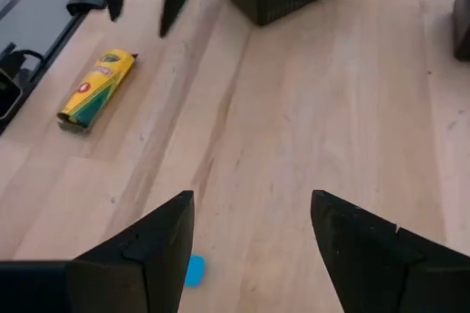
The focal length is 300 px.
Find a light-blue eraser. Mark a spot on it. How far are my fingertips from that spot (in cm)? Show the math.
Where the fingertips would meet: pixel (253, 202), depth ~ 10.9 cm
Light-blue eraser: pixel (196, 270), depth ~ 21.3 cm
Forward = object depth - fingertip depth = 21.3 - 10.9 = 10.4 cm
Right of the fingertips ~ -3.1 cm
Down from the fingertips ~ 6.7 cm
Distance = sqrt(forward**2 + right**2 + down**2) = sqrt(10.4**2 + (-3.1)**2 + 6.7**2) = 12.8 cm
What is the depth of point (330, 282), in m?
0.209
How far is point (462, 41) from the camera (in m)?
0.279
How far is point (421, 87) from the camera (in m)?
0.286
